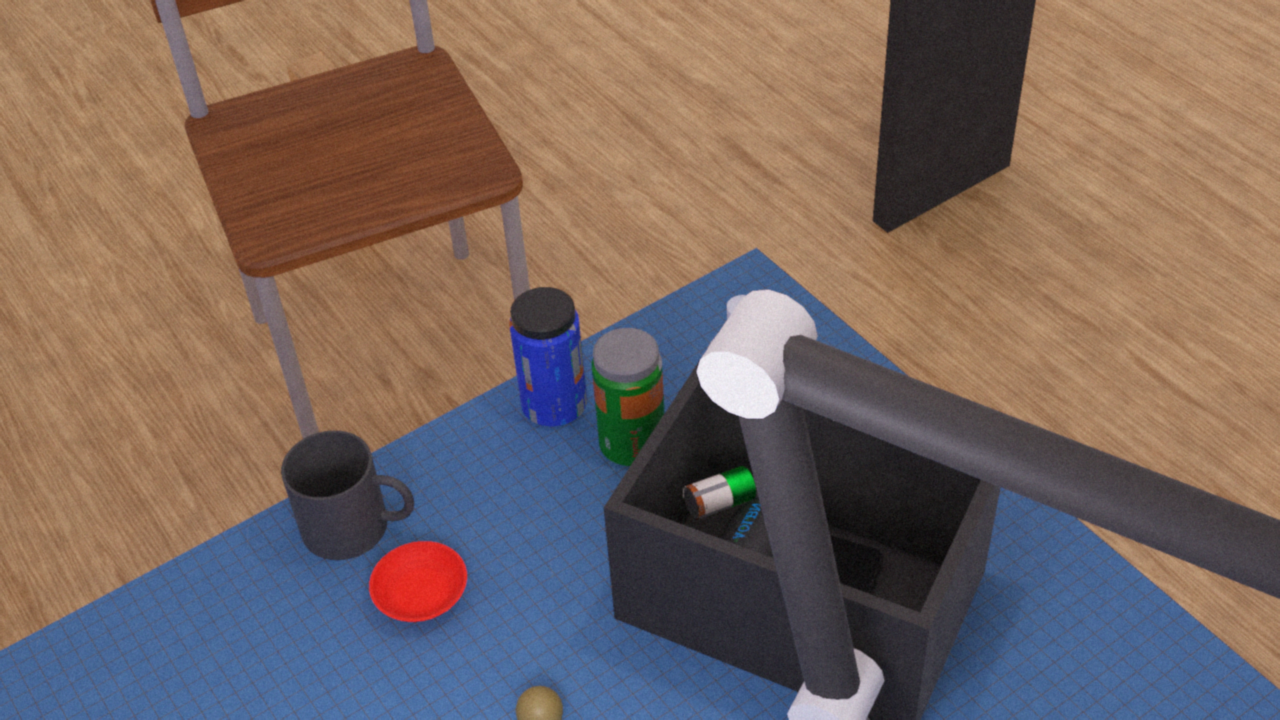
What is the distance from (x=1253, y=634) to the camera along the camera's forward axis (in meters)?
2.285

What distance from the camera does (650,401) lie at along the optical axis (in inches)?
61.81

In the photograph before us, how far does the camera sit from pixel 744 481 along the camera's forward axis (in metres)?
1.479

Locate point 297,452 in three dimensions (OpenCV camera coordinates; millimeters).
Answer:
(-338, 91, 1555)

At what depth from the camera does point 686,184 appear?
3.042 meters

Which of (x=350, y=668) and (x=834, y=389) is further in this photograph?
(x=350, y=668)

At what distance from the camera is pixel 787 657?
141.1cm

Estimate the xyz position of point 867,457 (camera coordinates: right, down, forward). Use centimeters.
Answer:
(21.2, 9.1, 147.1)

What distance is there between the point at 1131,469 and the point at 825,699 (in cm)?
39.8

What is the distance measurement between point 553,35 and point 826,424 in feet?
6.941

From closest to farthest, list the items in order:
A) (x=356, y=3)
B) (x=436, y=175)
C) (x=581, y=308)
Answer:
1. (x=436, y=175)
2. (x=581, y=308)
3. (x=356, y=3)

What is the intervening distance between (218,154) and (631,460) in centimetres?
111.2

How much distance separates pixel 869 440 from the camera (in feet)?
4.768

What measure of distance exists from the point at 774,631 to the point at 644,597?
0.133 m

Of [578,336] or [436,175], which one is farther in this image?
[436,175]

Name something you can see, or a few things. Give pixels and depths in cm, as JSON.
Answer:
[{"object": "mug", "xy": [346, 512], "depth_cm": 152.3}, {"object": "bowl", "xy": [418, 581], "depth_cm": 154.3}]

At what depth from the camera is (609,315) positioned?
9.193 ft

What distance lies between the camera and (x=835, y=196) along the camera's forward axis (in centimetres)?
299.7
